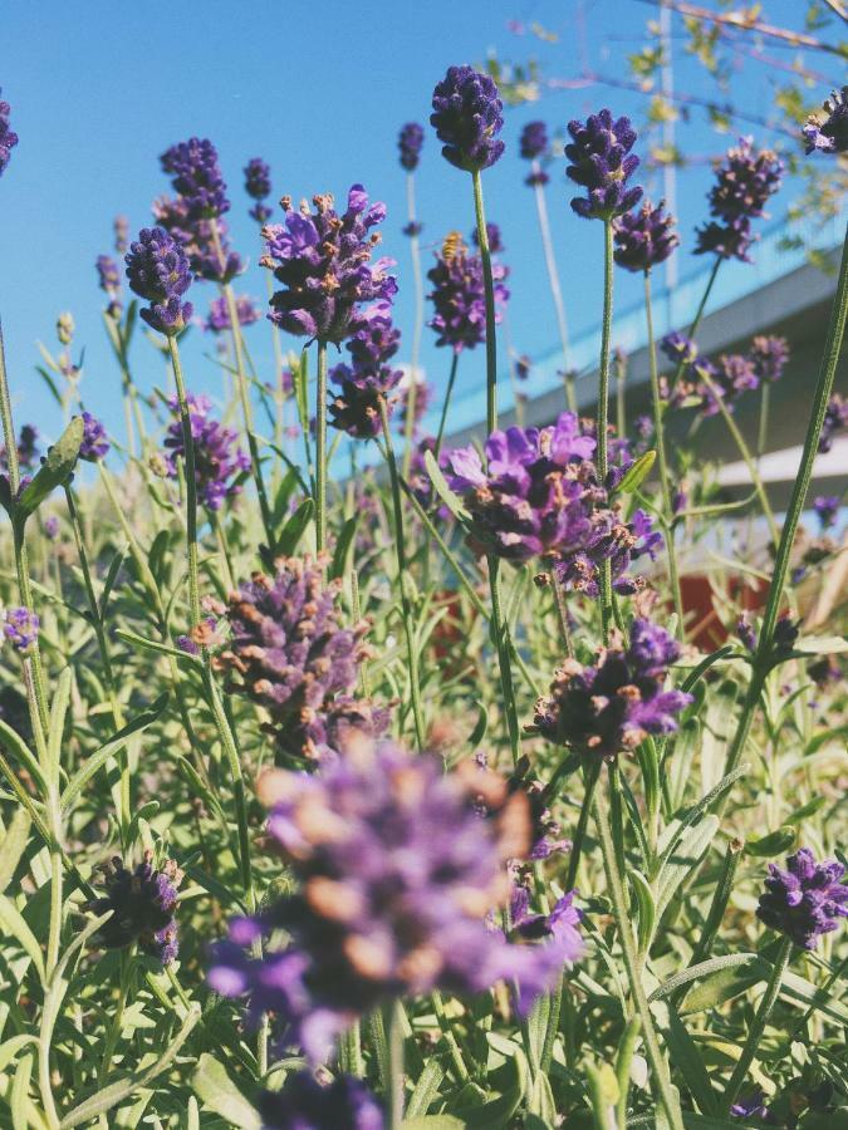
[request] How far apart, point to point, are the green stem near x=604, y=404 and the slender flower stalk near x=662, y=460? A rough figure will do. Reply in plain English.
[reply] About 135 millimetres, straight-line.
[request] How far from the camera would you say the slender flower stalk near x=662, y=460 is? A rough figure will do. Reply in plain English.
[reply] Depth: 468 millimetres.
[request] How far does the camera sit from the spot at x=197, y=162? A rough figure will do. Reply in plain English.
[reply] Around 479 millimetres.
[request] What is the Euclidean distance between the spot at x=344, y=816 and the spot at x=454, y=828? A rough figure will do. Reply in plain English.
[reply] roughly 18 millimetres
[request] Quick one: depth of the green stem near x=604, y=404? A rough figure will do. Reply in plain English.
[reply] 338 millimetres.
